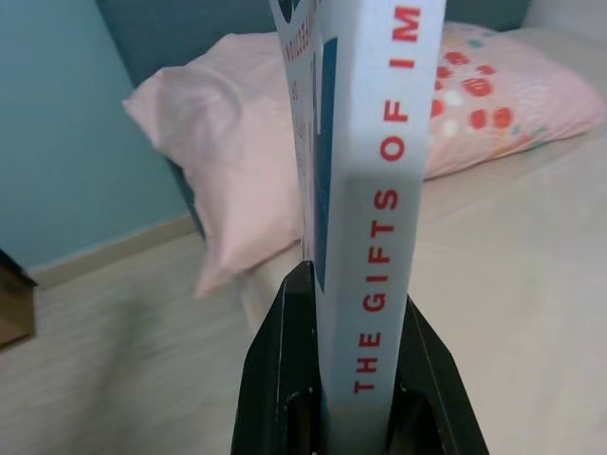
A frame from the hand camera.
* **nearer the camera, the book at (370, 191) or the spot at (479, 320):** The book at (370, 191).
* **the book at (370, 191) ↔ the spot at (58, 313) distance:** 40.8 inches.
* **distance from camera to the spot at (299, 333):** 2.8 inches.
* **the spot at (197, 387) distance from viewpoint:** 30.6 inches.
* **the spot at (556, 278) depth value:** 15.7 inches.
